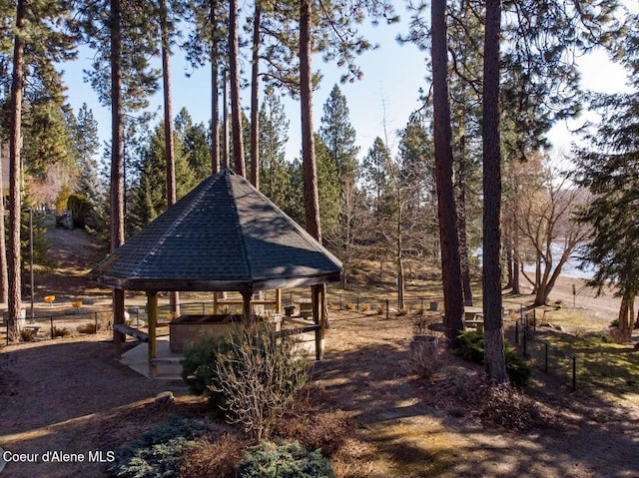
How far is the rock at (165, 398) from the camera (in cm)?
717.6
